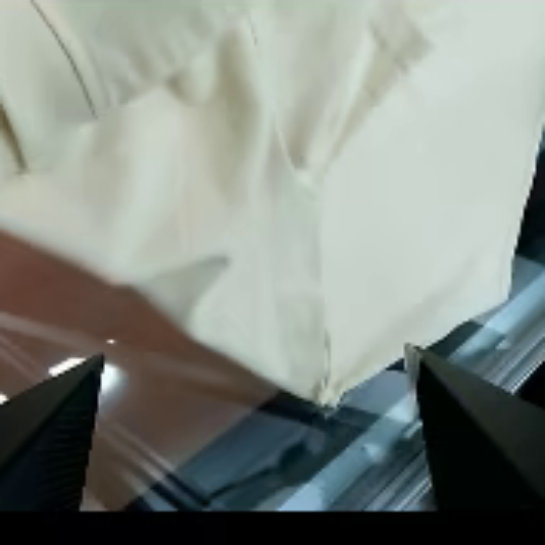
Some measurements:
**How far are the spot at pixel x=304, y=488 and the spot at pixel x=503, y=166 from each other? [inches]**
Looks like 10.6 in.

**How far are the spot at pixel x=240, y=243 and the spot at pixel x=280, y=249 from each other? [inches]**
Looks like 1.3 in.

**How far are the spot at pixel x=310, y=26 and the spot at pixel x=240, y=62 from each other? [inches]**
Looks like 2.0 in.

**I need to know if the spot at pixel x=240, y=243 is closer than 29 in to the camera.**
yes

